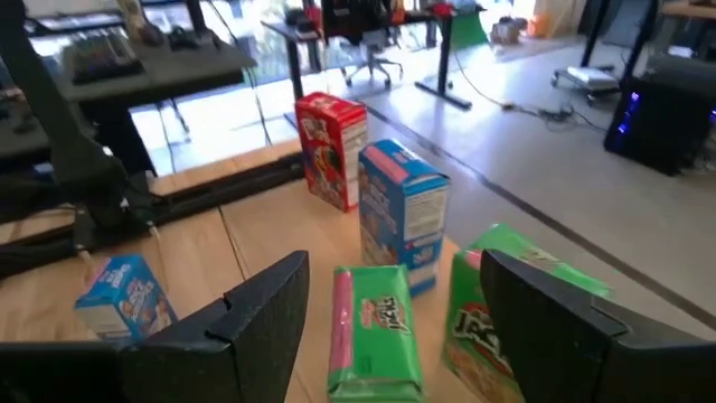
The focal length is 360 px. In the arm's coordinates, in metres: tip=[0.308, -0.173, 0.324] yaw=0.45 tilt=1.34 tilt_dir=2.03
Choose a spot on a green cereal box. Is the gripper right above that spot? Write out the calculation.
Green cereal box: at (374, 364)
Spot straight below the gripper: (397, 380)
Gap right in the picture ≈ -0.010 m
Gap up in the picture ≈ 0.007 m
Picture right, in the arm's axes = (cos(yaw), sin(yaw)) = (cos(0.45), sin(0.45)) = (0.900, 0.435)
Picture up, in the arm's axes = (-sin(yaw), cos(yaw)) = (-0.435, 0.900)
Move = gap right × picture right + gap up × picture up = -0.010 × (0.900, 0.435) + 0.007 × (-0.435, 0.900) = (-0.012, 0.002) m
Target = tip + move = (0.308, -0.173) + (-0.012, 0.002) = (0.296, -0.171) m
Length of the move = √((-0.012)² + 0.002²) = 0.012 m
Lined up (within 0.02 m)? 0.012 < 0.02, so yes
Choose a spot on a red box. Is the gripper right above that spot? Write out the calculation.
Red box: at (331, 118)
Spot straight below the gripper: (397, 380)
Gap right in the picture ≈ -0.048 m
Gap up in the picture ≈ 0.273 m
Picture right, in the arm's axes = (cos(yaw), sin(yaw)) = (cos(0.45), sin(0.45)) = (0.900, 0.435)
Picture up, in the arm's axes = (-sin(yaw), cos(yaw)) = (-0.435, 0.900)
Move = gap right × picture right + gap up × picture up = -0.048 × (0.900, 0.435) + 0.273 × (-0.435, 0.900) = (-0.162, 0.225) m
Target = tip + move = (0.308, -0.173) + (-0.162, 0.225) = (0.146, 0.052) m
Length of the move = √((-0.162)² + 0.225²) = 0.277 m
Lined up (within 0.02 m)? 0.277 ≥ 0.02, so no
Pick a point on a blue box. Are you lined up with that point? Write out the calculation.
Blue box: at (404, 188)
Spot straight below the gripper: (397, 380)
Gap right in the picture ≈ 0.014 m
Gap up in the picture ≈ 0.137 m
Picture right, in the arm's axes = (cos(yaw), sin(yaw)) = (cos(0.45), sin(0.45)) = (0.900, 0.435)
Picture up, in the arm's axes = (-sin(yaw), cos(yaw)) = (-0.435, 0.900)
Move = gap right × picture right + gap up × picture up = 0.014 × (0.900, 0.435) + 0.137 × (-0.435, 0.900) = (-0.047, 0.129) m
Target = tip + move = (0.308, -0.173) + (-0.047, 0.129) = (0.261, -0.044) m
Length of the move = √((-0.047)² + 0.129²) = 0.137 m
Lined up (within 0.02 m)? 0.137 ≥ 0.02, so no
